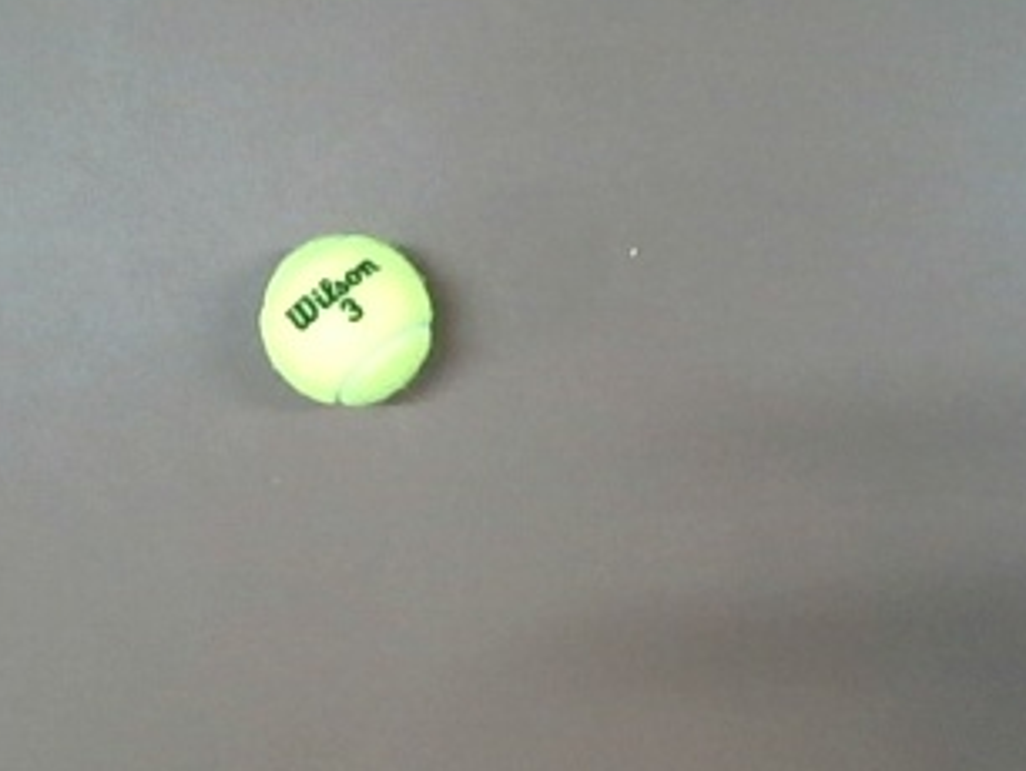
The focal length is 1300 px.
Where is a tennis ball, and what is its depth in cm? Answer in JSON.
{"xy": [343, 316], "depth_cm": 49.9}
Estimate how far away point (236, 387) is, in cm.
56.6
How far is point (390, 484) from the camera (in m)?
0.573
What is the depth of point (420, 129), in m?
0.546
